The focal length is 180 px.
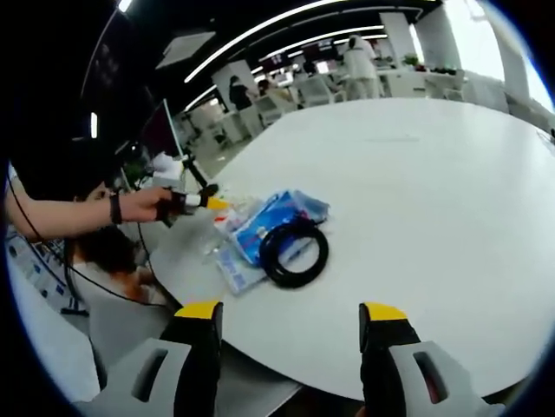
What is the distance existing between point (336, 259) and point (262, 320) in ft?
0.45

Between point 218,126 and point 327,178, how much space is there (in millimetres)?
4317

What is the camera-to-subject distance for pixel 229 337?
22.1 centimetres

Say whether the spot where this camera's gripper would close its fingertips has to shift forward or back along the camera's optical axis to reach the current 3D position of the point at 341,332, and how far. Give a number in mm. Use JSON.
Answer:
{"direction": "forward", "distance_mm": 52}

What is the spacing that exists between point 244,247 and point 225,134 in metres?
4.41

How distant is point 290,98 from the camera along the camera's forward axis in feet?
8.10

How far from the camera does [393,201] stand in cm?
28.5

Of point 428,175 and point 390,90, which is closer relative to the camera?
point 428,175

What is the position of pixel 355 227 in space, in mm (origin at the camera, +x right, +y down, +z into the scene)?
(112, 16, 282)

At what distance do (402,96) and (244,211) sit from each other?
322.0 centimetres

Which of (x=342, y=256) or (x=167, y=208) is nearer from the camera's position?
(x=342, y=256)

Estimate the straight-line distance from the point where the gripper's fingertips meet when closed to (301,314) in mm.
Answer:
113

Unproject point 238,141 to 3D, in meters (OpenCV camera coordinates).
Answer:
(-1.079, -1.725, 3.823)

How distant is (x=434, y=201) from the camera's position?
246mm

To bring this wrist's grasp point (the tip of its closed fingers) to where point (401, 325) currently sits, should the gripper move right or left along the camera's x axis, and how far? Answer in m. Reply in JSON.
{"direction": "right", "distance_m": 0.042}

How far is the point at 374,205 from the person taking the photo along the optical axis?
0.30 metres

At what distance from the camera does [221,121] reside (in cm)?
355.8

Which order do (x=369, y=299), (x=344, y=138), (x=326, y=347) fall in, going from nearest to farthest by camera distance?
(x=326, y=347)
(x=369, y=299)
(x=344, y=138)

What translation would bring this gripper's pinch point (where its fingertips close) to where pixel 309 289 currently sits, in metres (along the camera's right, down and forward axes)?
(0.020, 0.045, 0.110)

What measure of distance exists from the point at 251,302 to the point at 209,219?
0.990 ft

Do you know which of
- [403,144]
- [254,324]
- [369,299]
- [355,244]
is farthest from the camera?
[403,144]

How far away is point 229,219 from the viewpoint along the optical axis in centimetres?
34.9

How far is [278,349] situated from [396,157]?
0.45 m

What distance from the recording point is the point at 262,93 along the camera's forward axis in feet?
7.61

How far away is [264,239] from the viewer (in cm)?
29.3

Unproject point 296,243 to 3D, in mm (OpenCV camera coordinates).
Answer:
(16, 42, 291)

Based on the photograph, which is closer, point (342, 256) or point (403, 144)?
point (342, 256)
